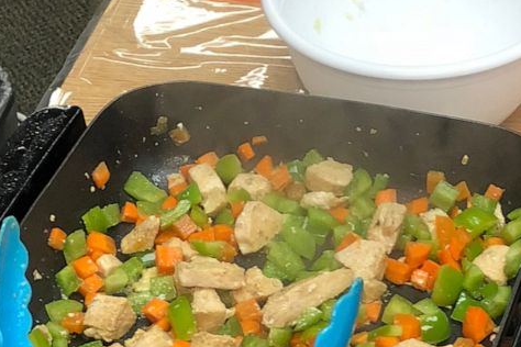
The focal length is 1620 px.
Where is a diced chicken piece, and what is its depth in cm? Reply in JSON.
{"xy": [305, 297], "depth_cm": 97.4}
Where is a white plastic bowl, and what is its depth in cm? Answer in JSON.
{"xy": [423, 7], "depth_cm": 119.8}
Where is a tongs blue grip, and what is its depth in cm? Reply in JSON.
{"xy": [10, 321], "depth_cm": 84.0}
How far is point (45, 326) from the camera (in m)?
0.977
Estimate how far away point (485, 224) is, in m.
1.001
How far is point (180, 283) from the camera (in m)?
0.996
